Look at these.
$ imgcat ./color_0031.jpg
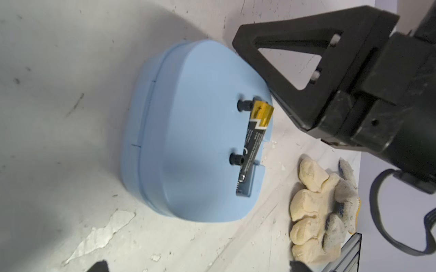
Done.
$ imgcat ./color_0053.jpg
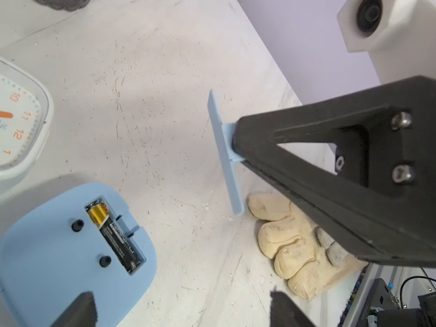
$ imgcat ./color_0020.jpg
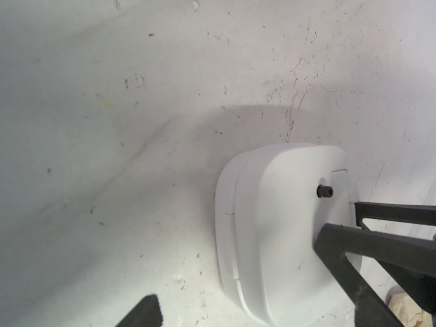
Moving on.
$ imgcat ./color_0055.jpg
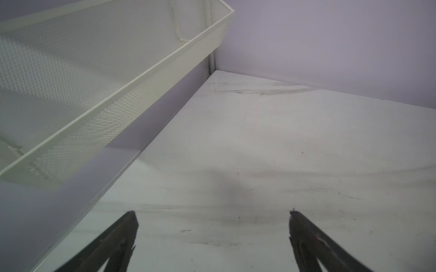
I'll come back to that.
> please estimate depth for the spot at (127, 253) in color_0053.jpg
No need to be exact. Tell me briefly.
The depth is 183 mm.
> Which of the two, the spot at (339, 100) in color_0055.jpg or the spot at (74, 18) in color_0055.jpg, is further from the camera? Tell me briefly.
The spot at (339, 100) in color_0055.jpg.
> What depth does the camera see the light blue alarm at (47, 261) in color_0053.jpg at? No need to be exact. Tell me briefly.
It's about 145 mm away.
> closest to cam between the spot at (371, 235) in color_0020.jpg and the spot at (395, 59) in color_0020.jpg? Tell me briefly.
The spot at (371, 235) in color_0020.jpg is nearer the lens.
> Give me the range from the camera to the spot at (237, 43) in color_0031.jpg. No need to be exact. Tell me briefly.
The camera is 165 mm from the spot at (237, 43) in color_0031.jpg.
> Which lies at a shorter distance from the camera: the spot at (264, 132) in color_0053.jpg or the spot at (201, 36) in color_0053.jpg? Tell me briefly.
The spot at (264, 132) in color_0053.jpg is nearer the lens.
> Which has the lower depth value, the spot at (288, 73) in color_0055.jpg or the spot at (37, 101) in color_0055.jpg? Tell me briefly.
It's the spot at (37, 101) in color_0055.jpg.
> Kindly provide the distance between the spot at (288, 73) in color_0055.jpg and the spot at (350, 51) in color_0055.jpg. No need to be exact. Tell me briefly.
About 137 mm, straight-line.
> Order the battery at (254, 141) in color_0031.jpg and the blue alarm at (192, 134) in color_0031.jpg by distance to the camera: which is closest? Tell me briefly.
Looks like the blue alarm.
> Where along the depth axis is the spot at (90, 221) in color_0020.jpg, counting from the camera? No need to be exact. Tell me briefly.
The spot at (90, 221) in color_0020.jpg sits about 121 mm away.
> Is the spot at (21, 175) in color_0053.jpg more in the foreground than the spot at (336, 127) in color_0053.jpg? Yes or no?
no
